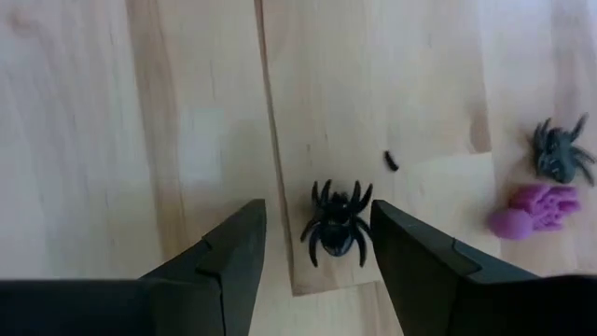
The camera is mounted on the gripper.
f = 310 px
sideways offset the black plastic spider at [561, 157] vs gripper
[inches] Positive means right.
4
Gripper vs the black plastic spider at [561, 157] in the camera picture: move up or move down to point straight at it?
up
